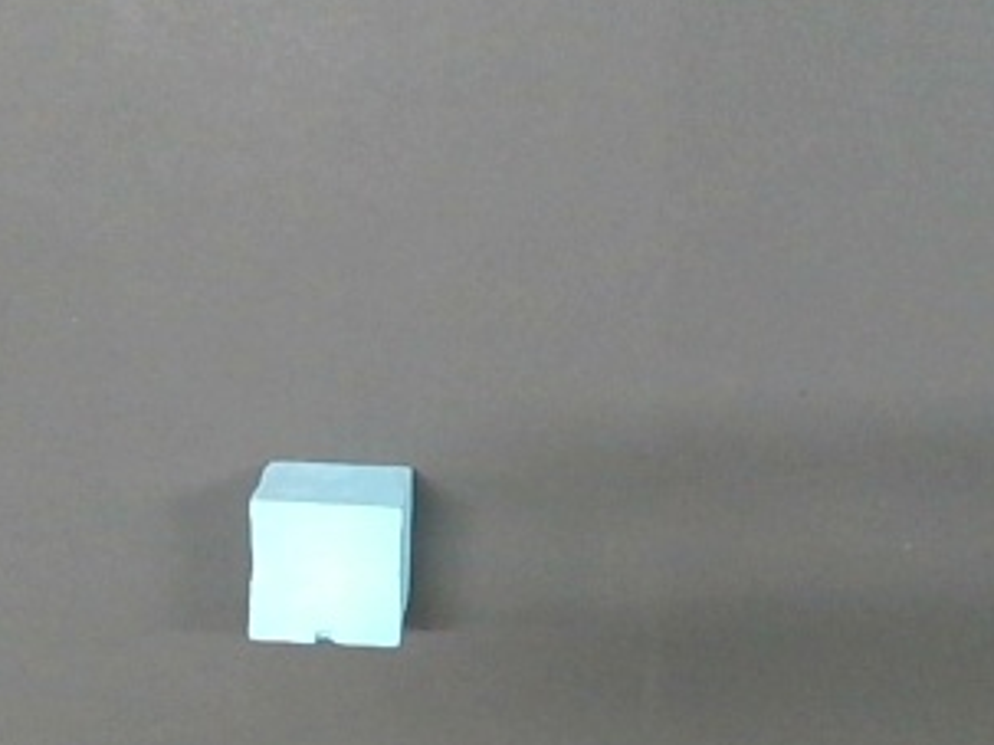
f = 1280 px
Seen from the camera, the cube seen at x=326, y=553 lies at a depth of 49.2 centimetres.
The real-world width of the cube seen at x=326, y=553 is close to 6.2 centimetres.
